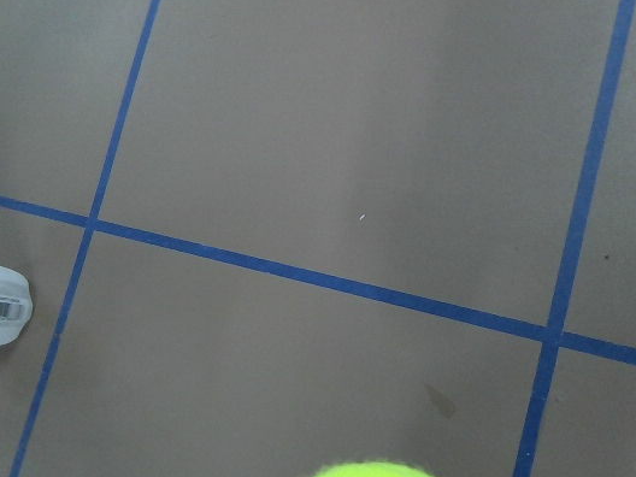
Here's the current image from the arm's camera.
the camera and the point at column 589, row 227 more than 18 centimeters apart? yep
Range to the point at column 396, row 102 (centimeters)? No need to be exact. 42
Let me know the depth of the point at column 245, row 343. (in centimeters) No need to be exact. 43
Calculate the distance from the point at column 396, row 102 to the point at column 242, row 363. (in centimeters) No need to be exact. 23
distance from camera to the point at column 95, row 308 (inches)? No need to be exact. 19
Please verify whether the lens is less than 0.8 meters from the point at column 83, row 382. yep
